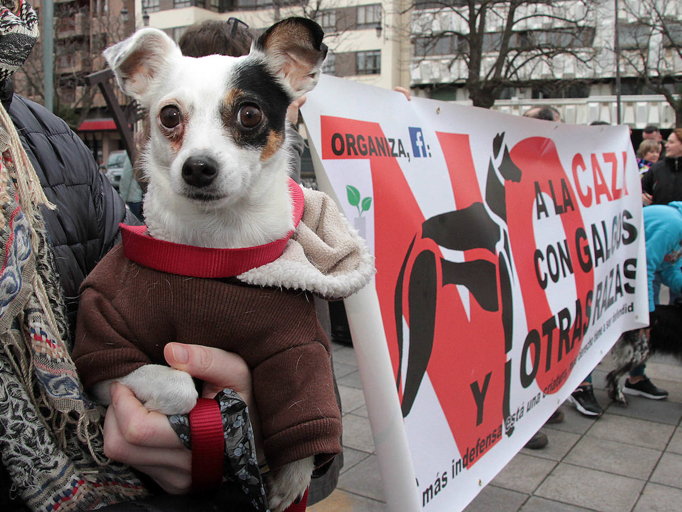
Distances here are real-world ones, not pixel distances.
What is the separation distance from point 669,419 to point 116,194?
4722 millimetres

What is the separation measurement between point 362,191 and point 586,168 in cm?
246

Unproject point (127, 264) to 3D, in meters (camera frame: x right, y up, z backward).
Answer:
(-0.46, -0.02, -1.27)

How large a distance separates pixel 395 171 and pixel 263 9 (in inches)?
1438

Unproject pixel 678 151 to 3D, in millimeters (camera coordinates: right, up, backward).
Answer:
(3982, 1230, -6762)

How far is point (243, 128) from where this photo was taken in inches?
53.8

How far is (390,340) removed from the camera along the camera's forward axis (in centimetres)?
187

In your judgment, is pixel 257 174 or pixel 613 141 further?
pixel 613 141

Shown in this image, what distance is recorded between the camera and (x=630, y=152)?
475 centimetres

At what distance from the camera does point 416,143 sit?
220cm

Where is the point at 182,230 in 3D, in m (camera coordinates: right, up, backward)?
(-0.36, 0.06, -1.34)

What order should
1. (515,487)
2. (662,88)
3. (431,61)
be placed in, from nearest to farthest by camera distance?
(515,487) → (662,88) → (431,61)

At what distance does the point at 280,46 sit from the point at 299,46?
0.05 metres

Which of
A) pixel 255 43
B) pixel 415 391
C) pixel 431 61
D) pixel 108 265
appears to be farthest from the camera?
pixel 431 61

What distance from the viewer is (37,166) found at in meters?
1.37

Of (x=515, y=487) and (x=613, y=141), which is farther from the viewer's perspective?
(x=613, y=141)

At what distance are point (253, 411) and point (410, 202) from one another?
104 cm

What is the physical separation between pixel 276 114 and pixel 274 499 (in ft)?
2.99

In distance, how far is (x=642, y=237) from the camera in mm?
4448

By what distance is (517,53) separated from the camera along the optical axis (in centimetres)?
2396

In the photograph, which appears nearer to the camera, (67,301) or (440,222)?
(67,301)

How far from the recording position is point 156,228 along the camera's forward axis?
1350 mm

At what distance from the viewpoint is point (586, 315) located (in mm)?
3449
